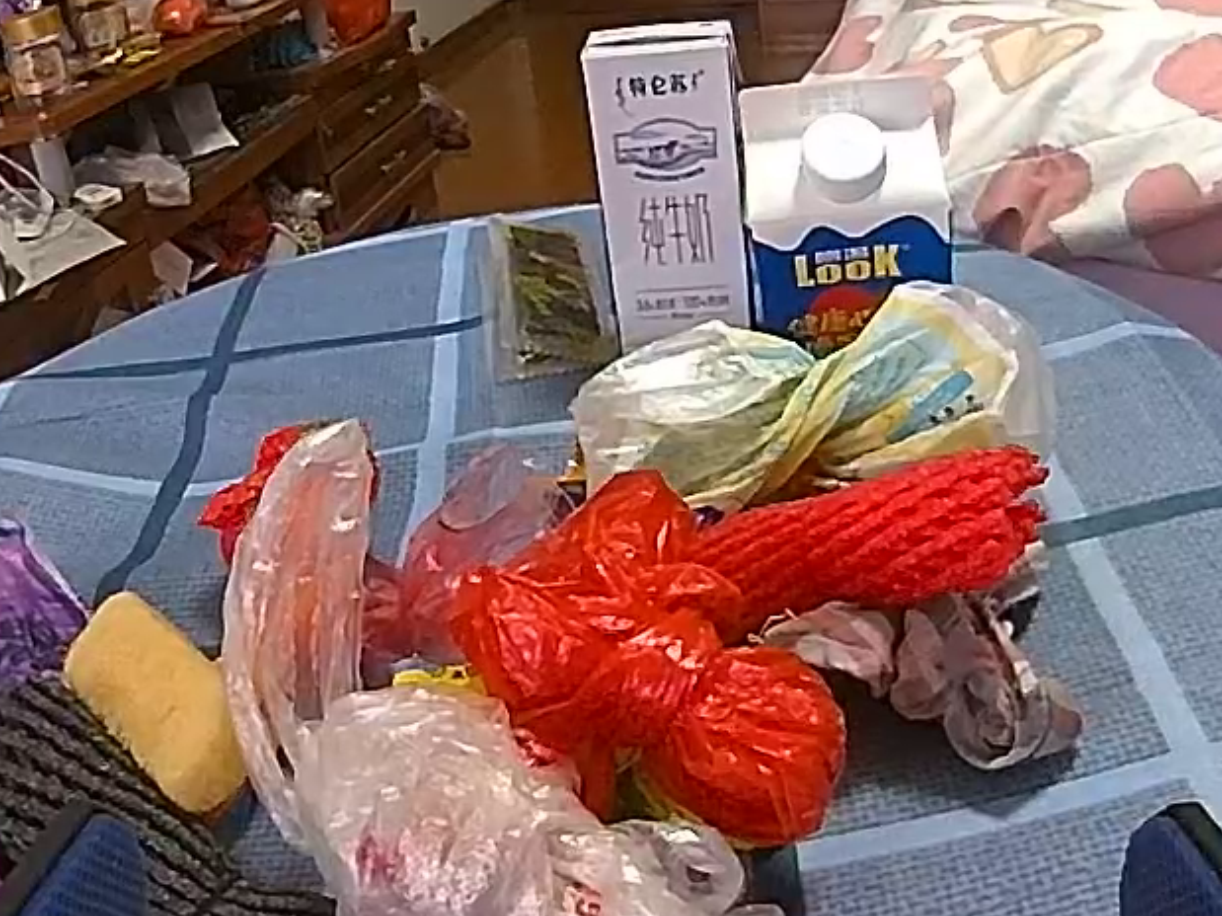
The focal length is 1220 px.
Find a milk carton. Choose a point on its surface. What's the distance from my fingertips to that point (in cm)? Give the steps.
Where the fingertips would meet: at (629, 794), depth ≈ 13.1 cm
Milk carton: at (843, 154), depth ≈ 40.3 cm
Ahead = object depth - fingertip depth = 40.3 - 13.1 = 27.2 cm
Right of the fingertips ≈ 7.3 cm
Down from the fingertips ≈ -14.5 cm
Distance = √(ahead² + right² + down²) = √(27.2² + 7.3² + (-14.5)²) = 31.7 cm
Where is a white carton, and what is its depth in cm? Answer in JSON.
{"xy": [656, 83], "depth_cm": 42.9}
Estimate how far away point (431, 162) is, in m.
2.505
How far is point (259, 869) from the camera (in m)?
0.286
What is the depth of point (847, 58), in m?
1.376
